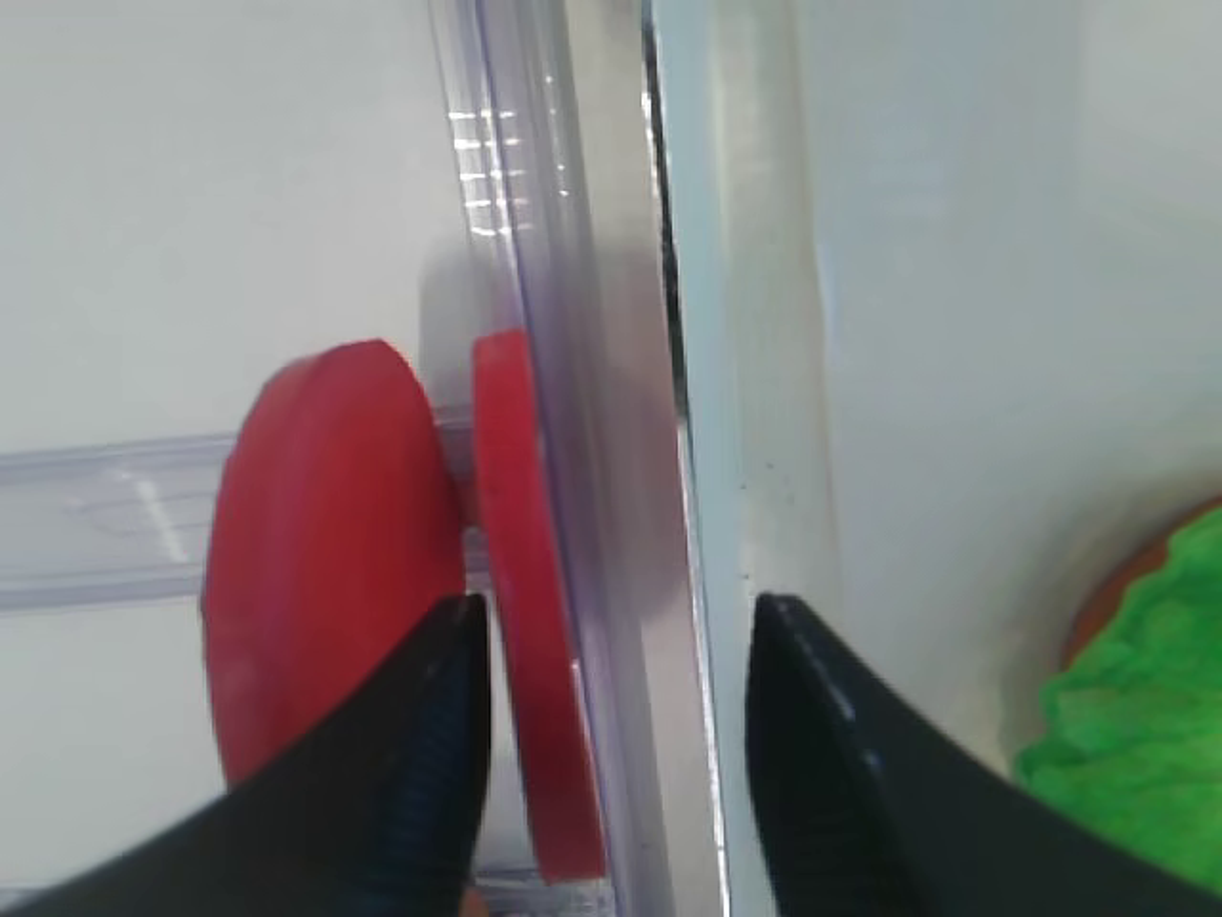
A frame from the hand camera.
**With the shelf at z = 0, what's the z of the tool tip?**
The tips are 6.4 centimeters up.

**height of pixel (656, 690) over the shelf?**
It's 0.0 centimeters up.

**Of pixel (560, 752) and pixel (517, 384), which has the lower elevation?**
Pixel (517, 384) is lower.

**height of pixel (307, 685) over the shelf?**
Its height is 7.8 centimeters.

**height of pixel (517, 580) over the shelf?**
Its height is 7.7 centimeters.

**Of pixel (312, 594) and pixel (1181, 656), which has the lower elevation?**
Pixel (1181, 656) is lower.

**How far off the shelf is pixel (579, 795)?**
Its height is 7.9 centimeters.

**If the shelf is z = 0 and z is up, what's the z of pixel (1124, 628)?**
Its height is 2.0 centimeters.

